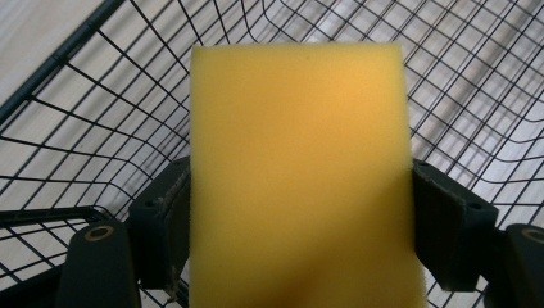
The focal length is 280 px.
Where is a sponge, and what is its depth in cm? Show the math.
Pixel: (299, 159)
Edge pixels: (191, 175), (411, 175)
Span in the image = 411 - 191 = 220 px
Physical span: about 6.4 cm
Depth = focal length * physical span / span in the image = 280 * 6.4 / 220 = 8.1 cm
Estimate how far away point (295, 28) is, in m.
0.152
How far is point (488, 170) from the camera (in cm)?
14.1
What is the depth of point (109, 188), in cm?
14.2
